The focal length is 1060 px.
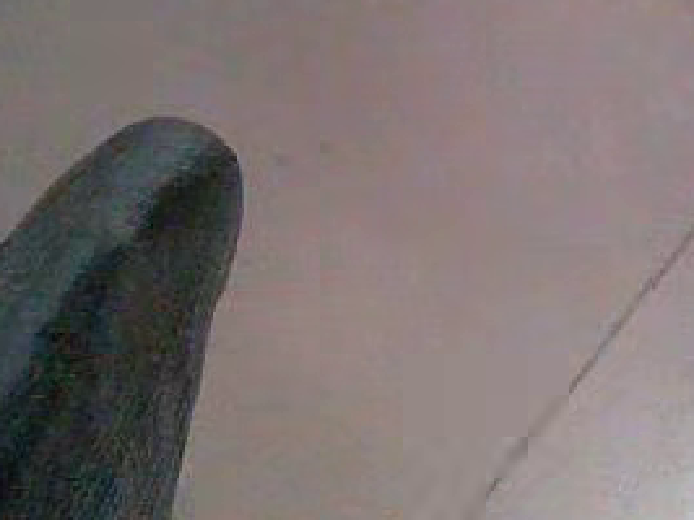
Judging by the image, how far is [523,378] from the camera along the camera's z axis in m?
0.666

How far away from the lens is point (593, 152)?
2.100 ft

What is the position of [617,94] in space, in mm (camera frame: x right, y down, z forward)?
(164, -100, 632)

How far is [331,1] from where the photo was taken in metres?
0.689

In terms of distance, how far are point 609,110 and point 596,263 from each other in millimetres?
95

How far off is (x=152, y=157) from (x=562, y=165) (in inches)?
22.59

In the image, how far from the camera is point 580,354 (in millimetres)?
653

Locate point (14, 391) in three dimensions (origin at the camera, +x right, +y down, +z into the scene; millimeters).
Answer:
(-19, 8, 67)

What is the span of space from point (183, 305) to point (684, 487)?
0.606 metres

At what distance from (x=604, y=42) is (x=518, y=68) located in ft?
0.183

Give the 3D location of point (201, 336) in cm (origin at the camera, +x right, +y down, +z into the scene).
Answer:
(-1.3, 0.7, 10.1)

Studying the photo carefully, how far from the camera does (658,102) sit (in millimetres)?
624

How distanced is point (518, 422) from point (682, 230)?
0.157 metres

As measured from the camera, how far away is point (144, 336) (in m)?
0.081

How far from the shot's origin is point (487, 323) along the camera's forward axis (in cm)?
67.1

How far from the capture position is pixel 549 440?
2.183 feet

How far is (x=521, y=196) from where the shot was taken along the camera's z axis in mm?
657
